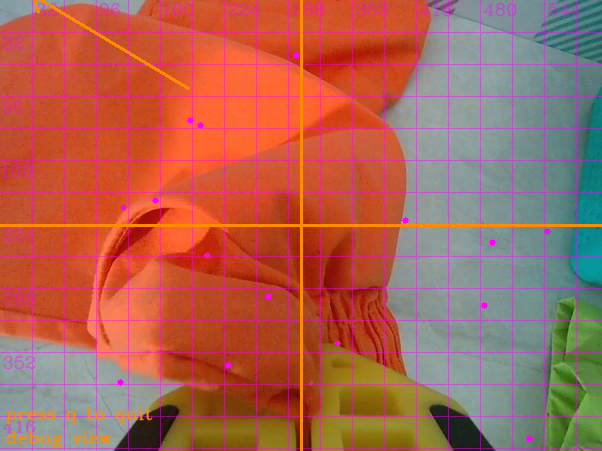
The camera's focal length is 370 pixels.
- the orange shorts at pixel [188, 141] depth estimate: 296 mm.
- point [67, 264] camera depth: 278 mm.
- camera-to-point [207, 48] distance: 295 mm.
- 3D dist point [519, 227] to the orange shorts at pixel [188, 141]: 279 mm.
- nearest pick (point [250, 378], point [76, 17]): Point [250, 378].
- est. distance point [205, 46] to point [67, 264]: 202 mm.
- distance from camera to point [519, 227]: 302 mm.
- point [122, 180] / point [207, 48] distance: 127 mm.
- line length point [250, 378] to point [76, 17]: 399 mm.
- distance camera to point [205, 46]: 296 mm.
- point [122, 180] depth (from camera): 302 mm.
